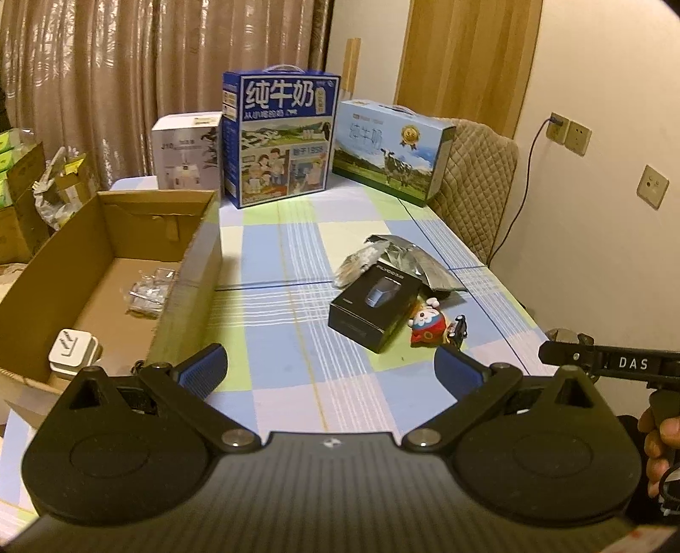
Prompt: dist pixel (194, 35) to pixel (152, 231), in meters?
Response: 1.265 m.

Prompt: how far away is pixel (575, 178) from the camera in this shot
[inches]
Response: 28.7 in.

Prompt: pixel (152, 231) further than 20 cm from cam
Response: Yes.

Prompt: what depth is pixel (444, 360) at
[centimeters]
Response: 11.8 cm.

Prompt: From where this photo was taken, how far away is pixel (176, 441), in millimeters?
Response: 54 mm.

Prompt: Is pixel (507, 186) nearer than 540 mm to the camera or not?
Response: No.

